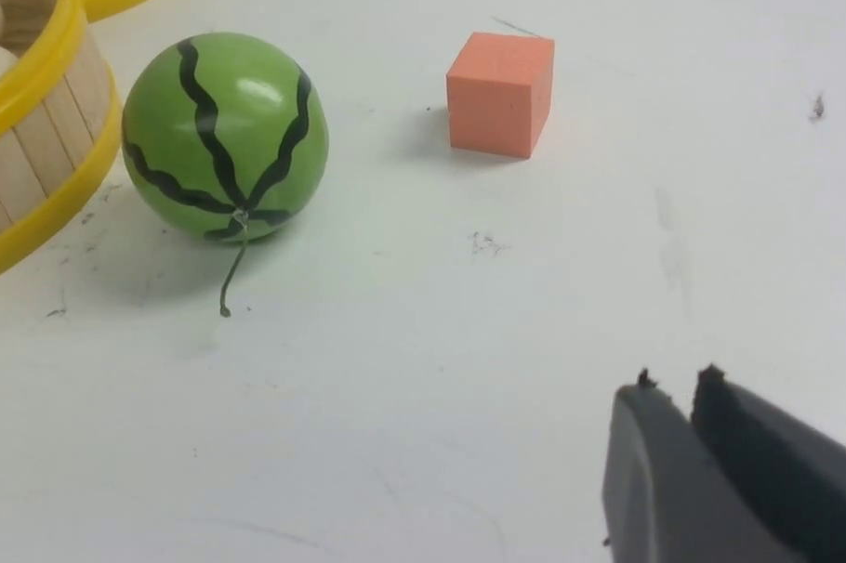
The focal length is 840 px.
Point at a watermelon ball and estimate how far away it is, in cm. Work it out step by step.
Location: (224, 137)
Edge pixels: (165, 49), (284, 223)
Size in the image = √((284 - 165)² + (223 - 49)²) = 211 px
Actual size ≈ 7.2 cm
Depth = focal length × actual size / size in the image = 840 × 7.2 / 211 = 28.7 cm
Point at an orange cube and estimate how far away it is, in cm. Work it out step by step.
Location: (499, 94)
Edge pixels: (494, 154), (502, 34)
Size in the image = √((502 - 494)² + (154 - 34)²) = 120 px
Actual size ≈ 4.8 cm
Depth = focal length × actual size / size in the image = 840 × 4.8 / 120 = 33.6 cm
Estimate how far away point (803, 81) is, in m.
0.344
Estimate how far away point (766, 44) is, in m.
0.367
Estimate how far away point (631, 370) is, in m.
0.255
